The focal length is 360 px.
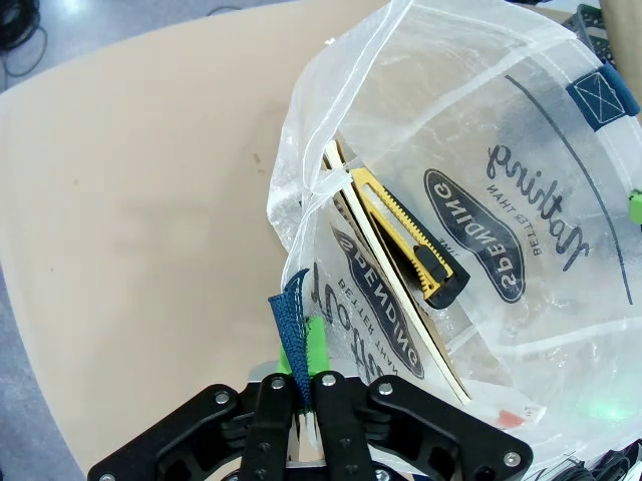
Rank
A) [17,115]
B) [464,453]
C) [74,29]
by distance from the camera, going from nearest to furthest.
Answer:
[464,453] < [17,115] < [74,29]

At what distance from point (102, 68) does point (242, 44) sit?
156 mm

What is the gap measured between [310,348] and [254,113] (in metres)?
0.278

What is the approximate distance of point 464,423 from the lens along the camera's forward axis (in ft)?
0.276

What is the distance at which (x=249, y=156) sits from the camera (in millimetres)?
342

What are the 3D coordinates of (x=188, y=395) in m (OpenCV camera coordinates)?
(-0.138, 0.156, 0.341)

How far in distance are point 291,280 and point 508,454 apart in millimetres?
92

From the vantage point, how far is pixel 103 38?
106.8 centimetres

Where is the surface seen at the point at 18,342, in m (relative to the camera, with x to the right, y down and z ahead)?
(-1.162, 0.371, 1.017)

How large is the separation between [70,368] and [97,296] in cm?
9.6

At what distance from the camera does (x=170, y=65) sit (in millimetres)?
323

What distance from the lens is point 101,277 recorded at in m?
0.323

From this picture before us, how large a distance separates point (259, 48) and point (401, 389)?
0.354m

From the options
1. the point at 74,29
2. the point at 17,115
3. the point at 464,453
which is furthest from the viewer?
the point at 74,29

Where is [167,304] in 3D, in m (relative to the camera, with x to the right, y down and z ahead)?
(-0.152, 0.058, 0.335)

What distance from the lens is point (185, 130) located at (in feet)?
1.083

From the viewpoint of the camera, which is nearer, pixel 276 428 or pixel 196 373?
pixel 276 428

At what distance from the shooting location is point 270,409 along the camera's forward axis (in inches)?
3.62

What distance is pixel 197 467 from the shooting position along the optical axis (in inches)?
3.47

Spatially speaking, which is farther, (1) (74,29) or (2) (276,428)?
(1) (74,29)

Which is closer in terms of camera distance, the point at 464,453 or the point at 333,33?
the point at 464,453

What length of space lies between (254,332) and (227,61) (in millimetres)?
277

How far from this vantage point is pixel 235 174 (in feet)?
1.118
